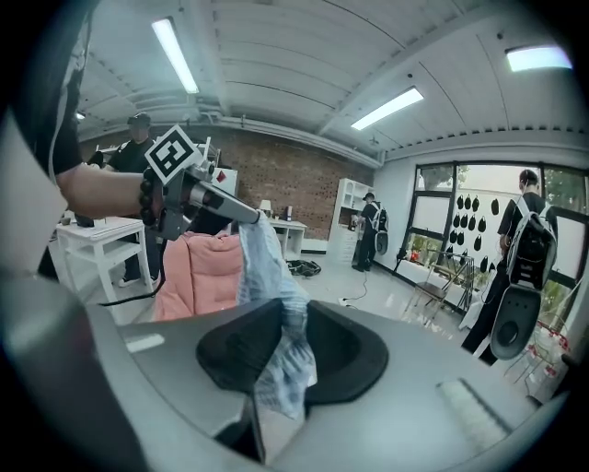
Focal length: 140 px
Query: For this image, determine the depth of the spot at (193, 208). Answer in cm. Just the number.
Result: 18.8
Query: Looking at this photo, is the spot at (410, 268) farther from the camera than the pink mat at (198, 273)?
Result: yep
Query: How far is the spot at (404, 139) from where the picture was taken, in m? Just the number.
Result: 2.241
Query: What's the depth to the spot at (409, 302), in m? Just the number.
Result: 1.604
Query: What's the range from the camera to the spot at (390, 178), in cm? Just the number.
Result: 312.0
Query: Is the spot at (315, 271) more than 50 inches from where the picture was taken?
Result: yep
